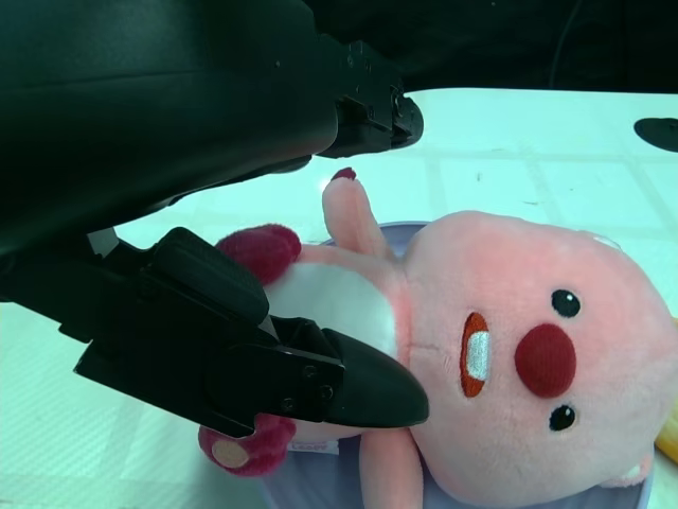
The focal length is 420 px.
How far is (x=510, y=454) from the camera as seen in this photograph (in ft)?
0.47

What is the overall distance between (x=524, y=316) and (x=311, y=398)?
0.09 m

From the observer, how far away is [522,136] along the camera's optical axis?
0.39 metres

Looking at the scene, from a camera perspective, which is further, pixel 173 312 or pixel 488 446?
pixel 488 446

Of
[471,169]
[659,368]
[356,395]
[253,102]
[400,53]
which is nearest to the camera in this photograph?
[253,102]

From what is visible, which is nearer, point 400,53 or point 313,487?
point 313,487

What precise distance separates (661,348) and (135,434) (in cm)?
23.0

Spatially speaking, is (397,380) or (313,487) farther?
(313,487)

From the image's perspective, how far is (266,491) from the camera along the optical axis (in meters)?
0.17

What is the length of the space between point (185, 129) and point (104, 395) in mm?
211

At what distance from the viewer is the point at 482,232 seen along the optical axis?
6.30 inches

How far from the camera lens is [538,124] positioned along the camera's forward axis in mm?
400

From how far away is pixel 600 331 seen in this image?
14.1cm

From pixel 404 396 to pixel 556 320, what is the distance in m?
0.07

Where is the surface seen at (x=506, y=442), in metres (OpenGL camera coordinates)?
(0.055, -0.064, -0.141)

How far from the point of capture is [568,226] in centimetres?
30.9

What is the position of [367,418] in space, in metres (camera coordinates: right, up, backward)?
(0.005, -0.039, -0.101)

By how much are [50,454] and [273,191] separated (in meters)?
0.21

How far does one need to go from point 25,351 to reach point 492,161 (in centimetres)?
35.8

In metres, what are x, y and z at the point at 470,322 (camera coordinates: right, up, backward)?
(0.045, -0.024, -0.148)

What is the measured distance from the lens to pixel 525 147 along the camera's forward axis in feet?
1.23

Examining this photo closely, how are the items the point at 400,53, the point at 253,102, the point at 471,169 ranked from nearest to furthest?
the point at 253,102 → the point at 471,169 → the point at 400,53

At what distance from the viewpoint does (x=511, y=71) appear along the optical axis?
62.6cm
